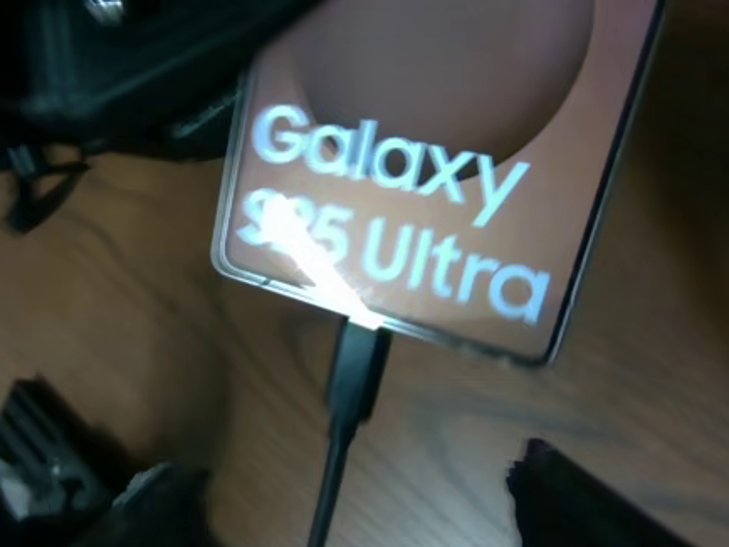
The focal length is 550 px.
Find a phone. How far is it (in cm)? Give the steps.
Position in the image: (434, 116)
Endpoints: (244, 95), (606, 185)
Apparent size = sqrt((606 - 244)**2 + (185 - 95)**2) = 373 px
Physical size ~ 7.7 cm
Distance from the camera = focal length * physical size / apparent size = 550 * 7.7 / 373 = 11.4 cm
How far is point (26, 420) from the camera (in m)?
0.470
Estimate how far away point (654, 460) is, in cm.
25.2
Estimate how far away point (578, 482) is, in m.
0.075
